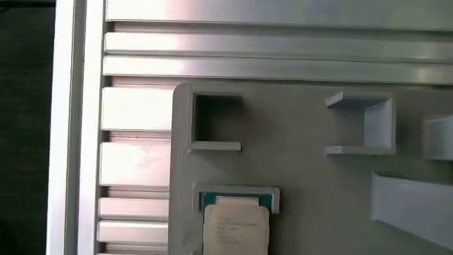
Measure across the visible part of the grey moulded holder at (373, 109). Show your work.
True size ≈ 3.8 cm
Opposite edges: (360, 92), (360, 154)
Apparent size = 154 − 92 = 62 px
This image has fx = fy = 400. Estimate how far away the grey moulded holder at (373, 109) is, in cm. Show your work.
Depth = focal length × true size / apparent size = 400 × 3.8 / 62 = 24.5 cm
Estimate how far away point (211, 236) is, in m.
0.261
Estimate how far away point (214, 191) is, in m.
0.265
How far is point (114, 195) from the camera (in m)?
0.287
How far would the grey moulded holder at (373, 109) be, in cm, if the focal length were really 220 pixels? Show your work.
Depth = focal length × true size / apparent size = 220 × 3.8 / 62 = 13.5 cm
